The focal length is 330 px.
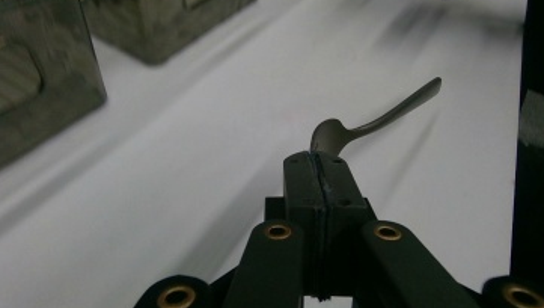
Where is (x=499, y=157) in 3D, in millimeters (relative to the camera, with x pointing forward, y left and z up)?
(242, -174, -3)

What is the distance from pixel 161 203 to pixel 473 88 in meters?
0.285

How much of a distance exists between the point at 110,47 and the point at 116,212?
0.460ft

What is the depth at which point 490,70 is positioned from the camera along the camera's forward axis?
318mm

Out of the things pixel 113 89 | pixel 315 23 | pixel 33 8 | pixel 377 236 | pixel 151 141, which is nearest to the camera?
pixel 377 236

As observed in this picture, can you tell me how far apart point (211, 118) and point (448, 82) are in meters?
0.218

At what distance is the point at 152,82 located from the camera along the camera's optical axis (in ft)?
0.766

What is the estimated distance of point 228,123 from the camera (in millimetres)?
222

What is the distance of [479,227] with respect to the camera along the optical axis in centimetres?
20.1

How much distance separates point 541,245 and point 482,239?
132mm

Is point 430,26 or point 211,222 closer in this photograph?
point 211,222

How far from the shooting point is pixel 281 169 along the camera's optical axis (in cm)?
20.4

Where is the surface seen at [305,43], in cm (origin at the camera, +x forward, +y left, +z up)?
(29.4, -3.0, 9.9)

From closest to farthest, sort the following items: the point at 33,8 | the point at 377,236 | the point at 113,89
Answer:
the point at 377,236 → the point at 33,8 → the point at 113,89

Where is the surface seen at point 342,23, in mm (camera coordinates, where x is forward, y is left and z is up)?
(326, -71, 131)

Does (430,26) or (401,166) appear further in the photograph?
(430,26)

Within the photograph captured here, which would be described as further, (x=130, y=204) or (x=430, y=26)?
(x=430, y=26)

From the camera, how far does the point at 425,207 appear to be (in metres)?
0.203

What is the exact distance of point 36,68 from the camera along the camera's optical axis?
16.2 cm

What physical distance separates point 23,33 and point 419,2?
393 mm

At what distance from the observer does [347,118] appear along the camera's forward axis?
0.243 m

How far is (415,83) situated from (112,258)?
0.863ft

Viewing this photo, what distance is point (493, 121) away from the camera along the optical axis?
10.57 inches
